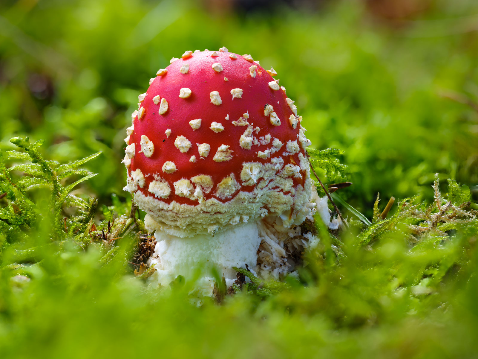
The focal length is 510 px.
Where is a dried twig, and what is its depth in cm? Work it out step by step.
Location: (327, 193)
Opposite edges: (306, 153), (347, 227)
Span in pixels = √((347 − 306)² + (227 − 153)²) = 85 px
Physical span ≈ 2.3 cm
Distance from the camera = focal length × physical span ÷ span in pixels = 510 × 2.3 ÷ 85 = 13.8 cm
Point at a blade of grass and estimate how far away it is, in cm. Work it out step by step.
Location: (351, 208)
Opposite edges: (331, 193), (371, 225)
Span in pixels = √((371 − 331)² + (225 − 193)²) = 51 px
Physical span ≈ 1.5 cm
Distance from the camera = focal length × physical span ÷ span in pixels = 510 × 1.5 ÷ 51 = 15.0 cm
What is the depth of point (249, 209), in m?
0.120
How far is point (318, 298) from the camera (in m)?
0.104
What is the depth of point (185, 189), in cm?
11.6
